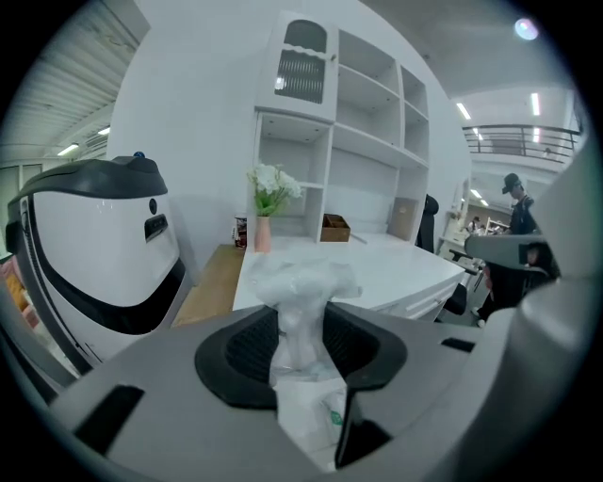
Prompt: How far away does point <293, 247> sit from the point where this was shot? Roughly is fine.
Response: 55 cm

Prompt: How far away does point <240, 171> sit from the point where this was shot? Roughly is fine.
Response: 63 cm

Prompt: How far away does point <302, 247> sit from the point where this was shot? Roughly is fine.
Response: 56 cm

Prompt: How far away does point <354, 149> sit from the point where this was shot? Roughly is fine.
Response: 66 cm

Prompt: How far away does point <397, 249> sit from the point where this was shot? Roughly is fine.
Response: 64 cm

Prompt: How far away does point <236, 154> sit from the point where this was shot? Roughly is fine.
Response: 60 cm

